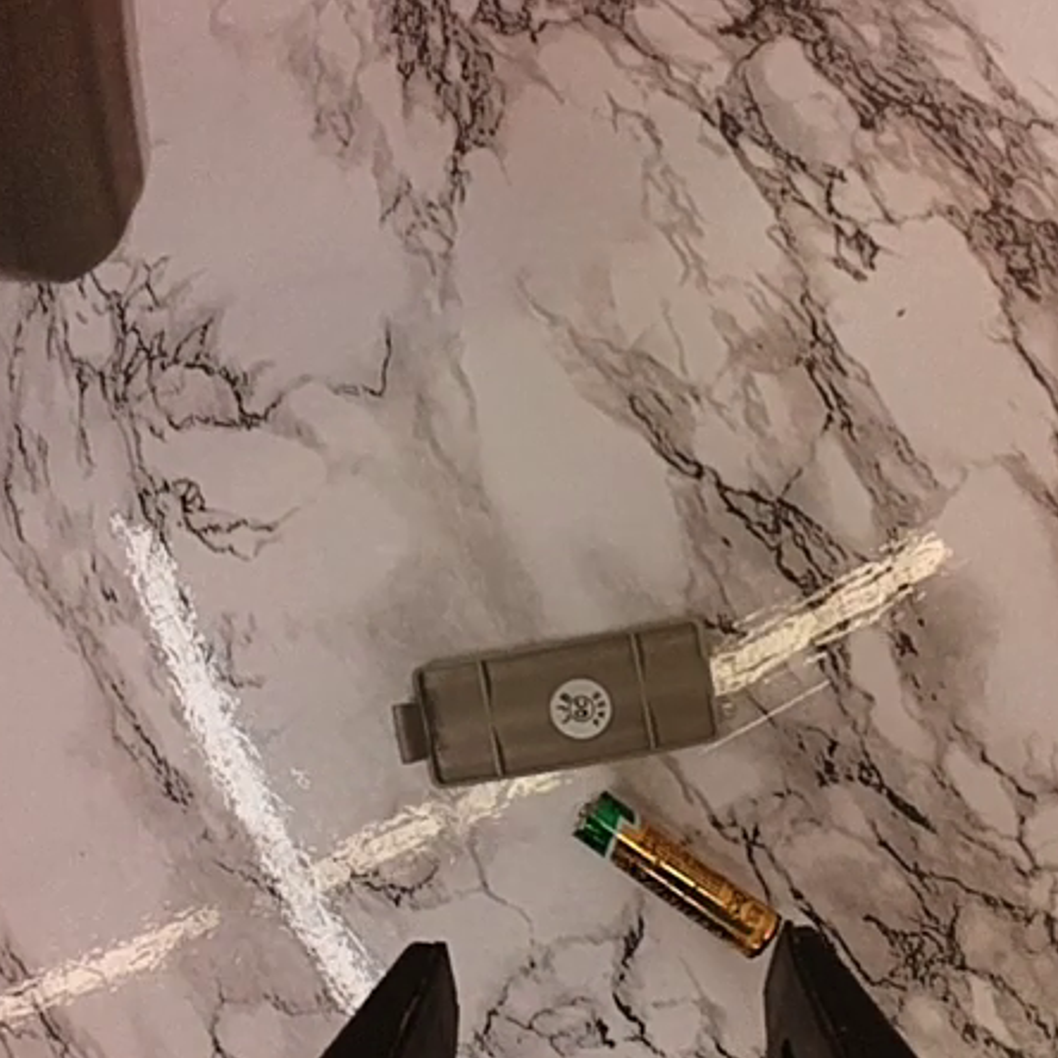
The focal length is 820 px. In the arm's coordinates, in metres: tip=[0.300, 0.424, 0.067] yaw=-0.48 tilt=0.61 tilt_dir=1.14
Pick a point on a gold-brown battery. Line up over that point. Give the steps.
Gold-brown battery: at (637, 847)
Going straight down, the gripper lands at: (615, 872)
Offset right in the picture ≈ 0.004 m
Offset up in the picture ≈ 0.007 m
Picture right, in the arm's axes = (cos(yaw), sin(yaw)) = (cos(-0.48), sin(-0.48)) = (0.887, -0.462)
Picture up, in the arm's axes = (-sin(yaw), cos(yaw)) = (0.462, 0.887)
Move = offset right × picture right + offset up × picture up = 0.004 × (0.887, -0.462) + 0.007 × (0.462, 0.887) = (0.007, 0.004) m
New position = tip + move = (0.300, 0.424) + (0.007, 0.004) = (0.307, 0.428) m
Distance to move = √(0.007² + 0.004²) = 0.008 m
Lined up before moving (within 0.02 m)? 0.008 < 0.02, so yes
